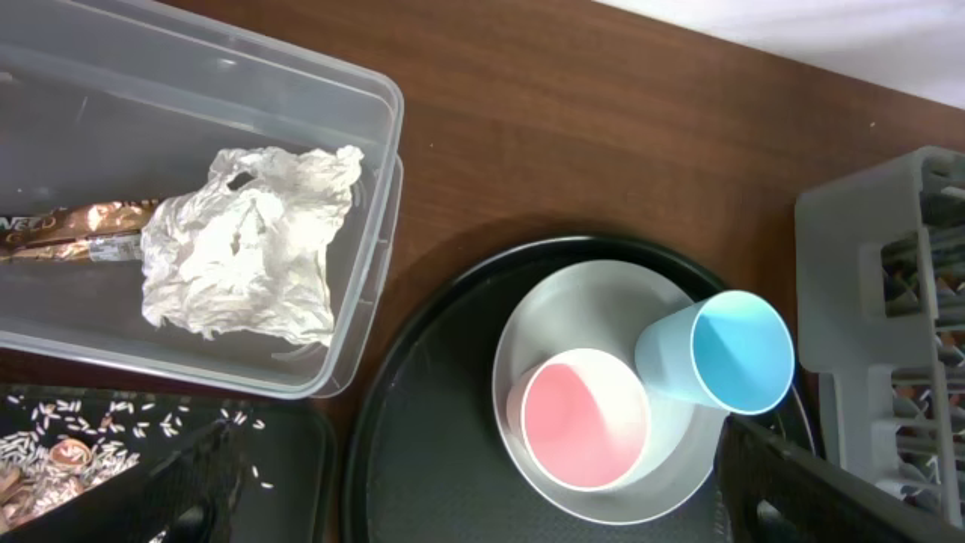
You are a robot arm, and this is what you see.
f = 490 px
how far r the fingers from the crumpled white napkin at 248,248 24.7cm in a straight line.
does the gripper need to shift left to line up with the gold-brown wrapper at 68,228 Yes.
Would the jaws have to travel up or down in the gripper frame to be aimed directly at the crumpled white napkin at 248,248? Move the gripper down.
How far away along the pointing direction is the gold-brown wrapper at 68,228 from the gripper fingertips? Around 20.5cm to go.
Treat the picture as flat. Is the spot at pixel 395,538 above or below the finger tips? In the picture, the spot at pixel 395,538 is below the finger tips.
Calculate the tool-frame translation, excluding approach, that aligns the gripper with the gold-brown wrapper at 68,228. Move the gripper 25.2cm to the left and 3.3cm down.
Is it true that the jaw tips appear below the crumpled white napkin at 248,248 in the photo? Yes.
